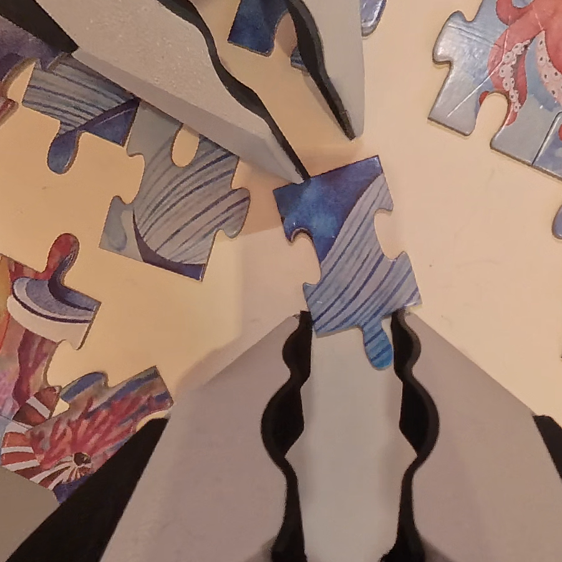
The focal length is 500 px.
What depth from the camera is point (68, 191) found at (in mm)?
178

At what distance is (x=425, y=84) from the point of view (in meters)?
0.160

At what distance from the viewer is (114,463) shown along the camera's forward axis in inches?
3.31

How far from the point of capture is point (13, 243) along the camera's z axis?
0.590ft

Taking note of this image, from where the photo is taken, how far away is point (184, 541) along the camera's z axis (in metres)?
0.068

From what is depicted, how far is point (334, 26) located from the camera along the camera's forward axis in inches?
5.17
